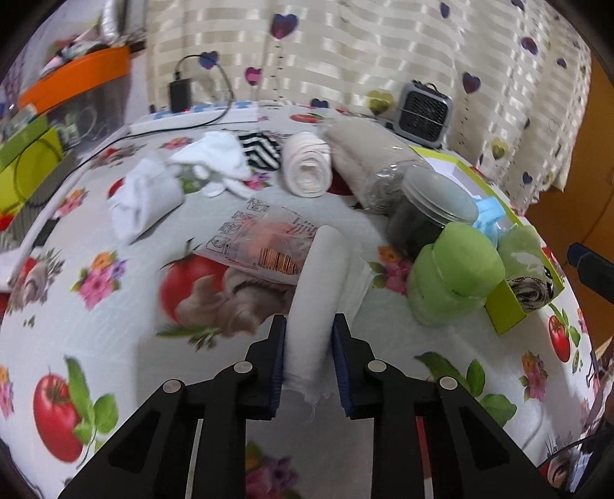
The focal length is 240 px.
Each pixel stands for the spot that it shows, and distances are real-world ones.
how far is it the spot at (322, 154) to the spot at (273, 302)
Answer:
approximately 149 mm
So how far is the spot at (417, 250) from the spot at (111, 242)?
Answer:
approximately 264 mm
Estimate the distance from the camera to the spot at (476, 354).
Answer:
approximately 136 mm
